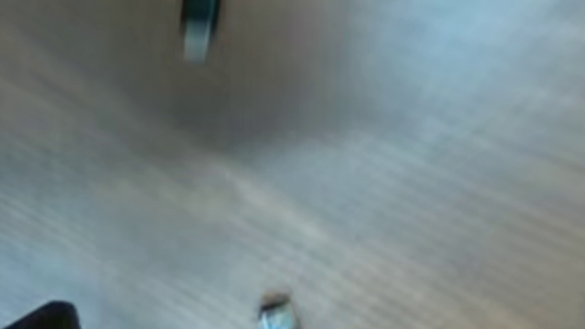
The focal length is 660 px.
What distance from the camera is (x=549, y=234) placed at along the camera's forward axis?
0.873ft

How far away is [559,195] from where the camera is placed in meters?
0.261

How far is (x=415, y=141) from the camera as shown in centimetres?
25.2

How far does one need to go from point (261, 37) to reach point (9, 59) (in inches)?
3.47

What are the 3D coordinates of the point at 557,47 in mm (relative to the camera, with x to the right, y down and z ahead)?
(102, -44, 241)

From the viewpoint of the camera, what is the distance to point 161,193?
0.841ft

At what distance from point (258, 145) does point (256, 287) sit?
59 mm

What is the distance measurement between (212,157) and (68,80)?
0.190 feet

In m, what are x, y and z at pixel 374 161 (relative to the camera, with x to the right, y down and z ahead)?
(0.032, -0.001, 0.254)

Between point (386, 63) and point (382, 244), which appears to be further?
point (382, 244)

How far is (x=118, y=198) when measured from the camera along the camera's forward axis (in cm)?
25.6

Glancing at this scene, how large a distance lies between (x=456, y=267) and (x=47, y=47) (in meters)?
0.177

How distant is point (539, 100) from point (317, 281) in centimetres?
11.3

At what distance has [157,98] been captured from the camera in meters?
0.244

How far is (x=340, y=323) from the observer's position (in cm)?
27.6

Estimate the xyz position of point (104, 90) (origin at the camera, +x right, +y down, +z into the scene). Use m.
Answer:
(-0.067, -0.027, 0.243)

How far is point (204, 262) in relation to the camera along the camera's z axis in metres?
0.266

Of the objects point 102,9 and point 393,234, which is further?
point 393,234

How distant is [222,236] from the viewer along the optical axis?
10.33 inches

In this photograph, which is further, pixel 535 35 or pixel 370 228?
pixel 370 228

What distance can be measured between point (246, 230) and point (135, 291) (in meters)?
0.050
